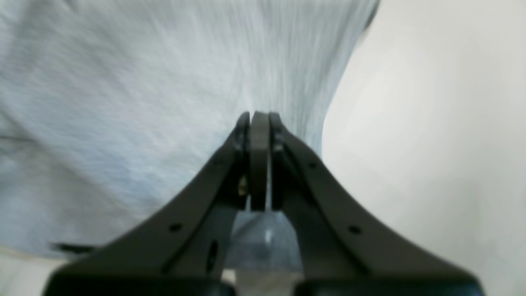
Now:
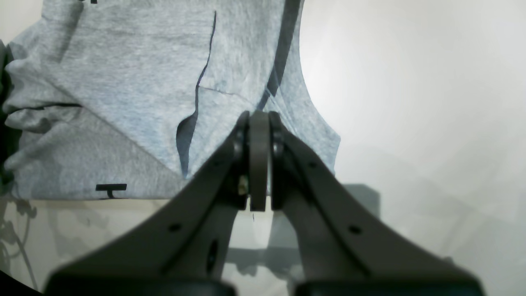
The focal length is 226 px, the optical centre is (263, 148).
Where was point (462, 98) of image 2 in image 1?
[374, 167]
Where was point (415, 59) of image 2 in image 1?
[340, 129]
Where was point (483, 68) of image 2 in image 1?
[392, 143]
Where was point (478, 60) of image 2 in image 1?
[388, 135]
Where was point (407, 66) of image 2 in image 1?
[333, 134]
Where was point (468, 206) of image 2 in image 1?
hidden
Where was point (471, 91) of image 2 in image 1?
[381, 161]
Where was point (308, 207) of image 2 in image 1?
on the gripper
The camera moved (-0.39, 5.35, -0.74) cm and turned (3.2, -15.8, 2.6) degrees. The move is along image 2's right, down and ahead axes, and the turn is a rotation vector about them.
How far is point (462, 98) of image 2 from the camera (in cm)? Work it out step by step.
Same point in image 1: (374, 167)
Lens distortion: small
Corrected for the turn = (374, 167) rotated by (-3.2, 15.8, -2.6) degrees = (469, 177)
Parallax in y = 177 − 98 = 79 px
Pixels from centre = 177 − 148 = 29 px
Depth = (focal length × move down − pixels from centre × move ahead) ÷ parallax = (226 × 5.35 − 29 × (-0.74)) ÷ 79 = (1209.1 − (-21.46)) ÷ 79 = 1230.56 ÷ 79 = 15.6 cm
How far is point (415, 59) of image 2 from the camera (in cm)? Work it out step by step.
Same point in image 1: (340, 129)
Lens distortion: small
Corrected for the turn = (340, 129) rotated by (-3.2, 15.8, -2.6) degrees = (418, 134)
Parallax in y = 134 − 59 = 75 px
Pixels from centre = 134 − 148 = -14 px
Depth = (focal length × move down − pixels from centre × move ahead) ÷ parallax = (226 × 5.35 − (-14) × (-0.74)) ÷ 75 = (1209.1 − 10.36) ÷ 75 = 1198.74 ÷ 75 = 16.0 cm
